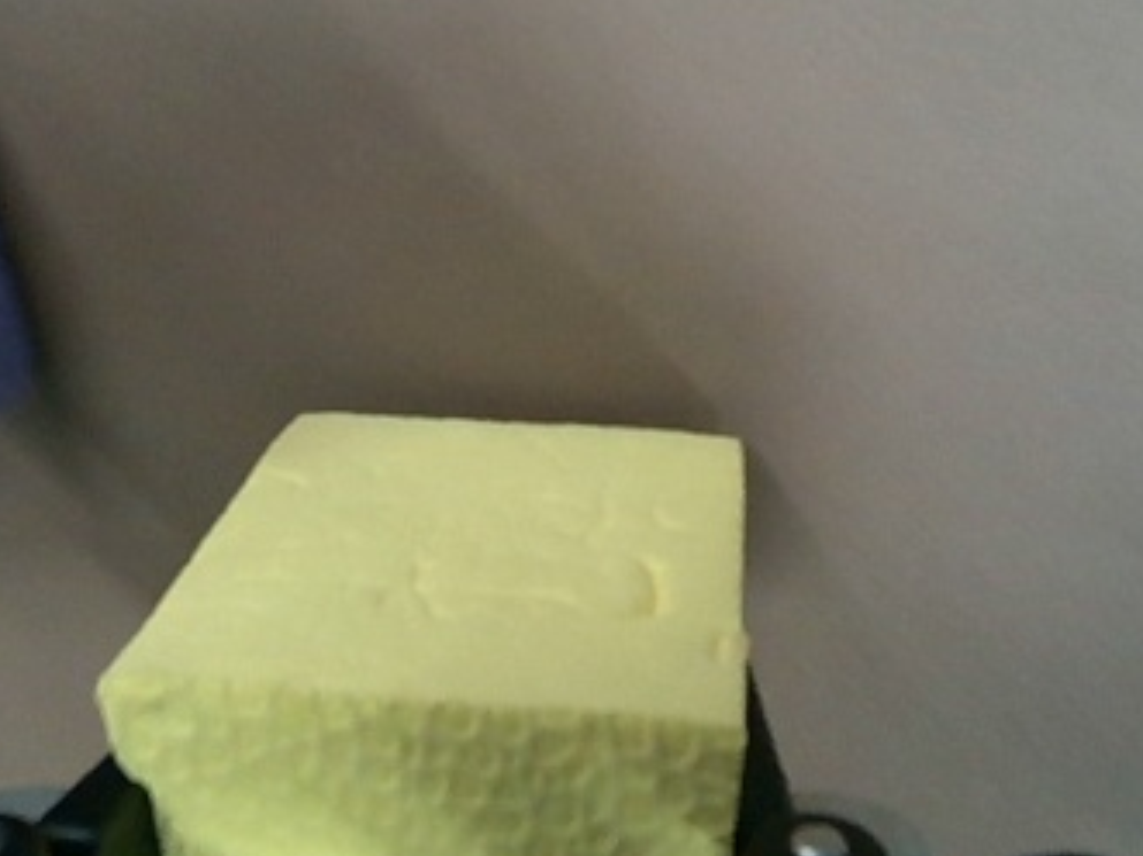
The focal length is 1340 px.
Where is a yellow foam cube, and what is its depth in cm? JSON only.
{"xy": [423, 712], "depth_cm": 11.9}
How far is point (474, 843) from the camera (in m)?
0.122
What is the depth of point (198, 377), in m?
0.188
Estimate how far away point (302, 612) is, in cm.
13.2
